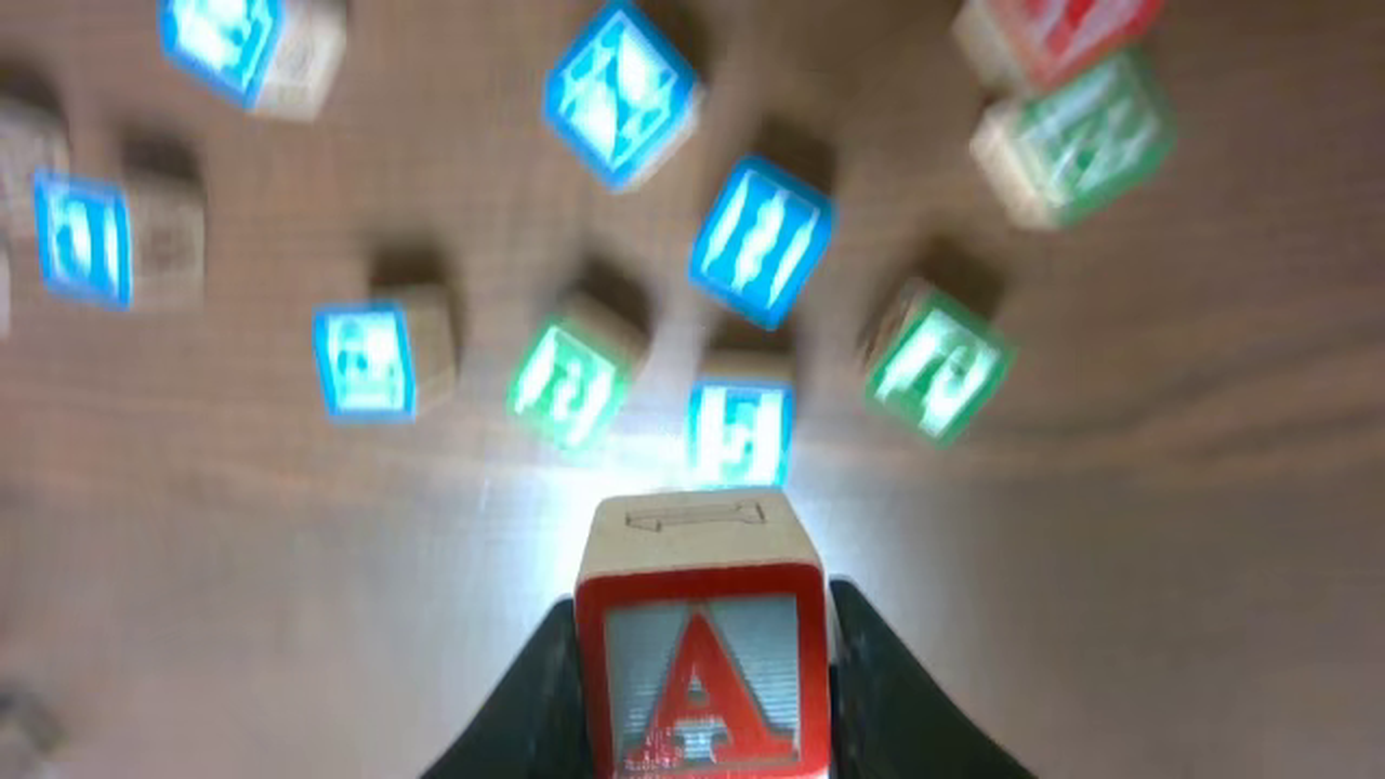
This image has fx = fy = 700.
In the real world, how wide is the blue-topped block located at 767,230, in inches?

1.2 inches

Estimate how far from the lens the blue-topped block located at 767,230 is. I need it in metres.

0.186 metres

